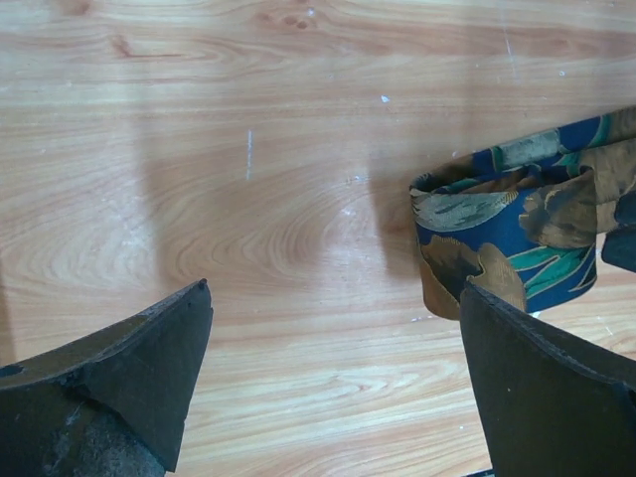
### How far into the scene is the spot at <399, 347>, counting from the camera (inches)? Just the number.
9.6

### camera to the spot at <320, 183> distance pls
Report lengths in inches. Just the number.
8.3

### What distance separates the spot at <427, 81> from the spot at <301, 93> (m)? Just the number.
0.064

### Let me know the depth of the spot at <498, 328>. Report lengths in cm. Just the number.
11.2

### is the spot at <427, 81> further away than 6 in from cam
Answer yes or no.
Yes.

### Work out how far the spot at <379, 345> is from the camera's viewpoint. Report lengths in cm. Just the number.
23.9

